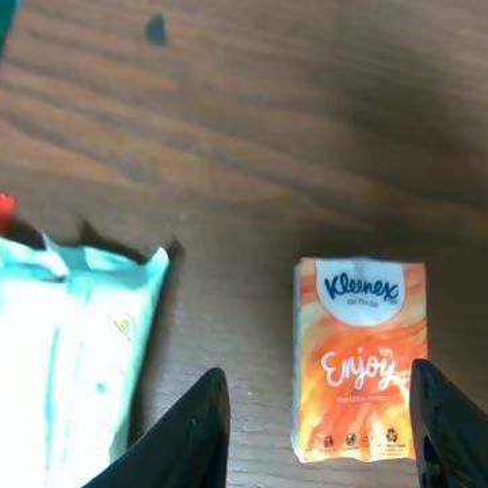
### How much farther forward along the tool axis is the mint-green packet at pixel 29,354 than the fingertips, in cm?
4.6 centimetres

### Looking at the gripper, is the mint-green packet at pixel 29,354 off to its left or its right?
left

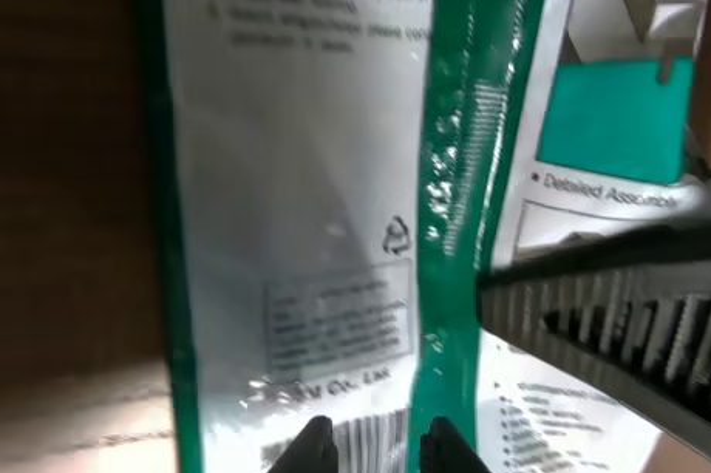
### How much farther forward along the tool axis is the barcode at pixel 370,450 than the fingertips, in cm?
1.8 centimetres

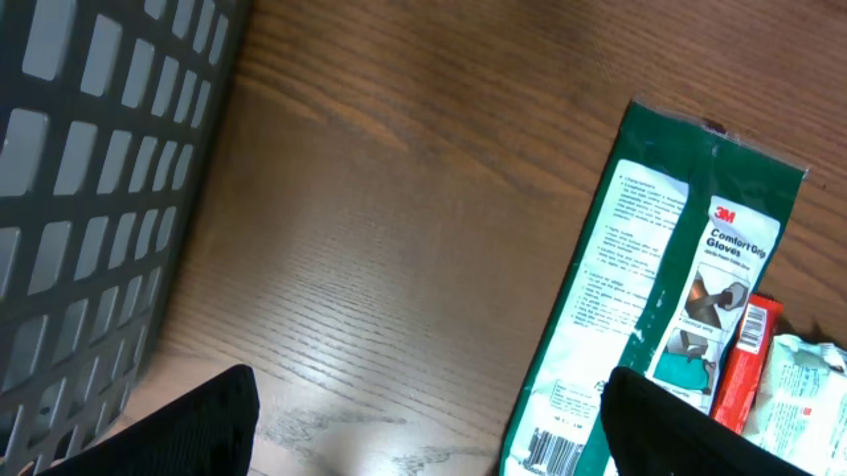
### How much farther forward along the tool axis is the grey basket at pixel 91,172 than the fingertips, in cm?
8.2 centimetres

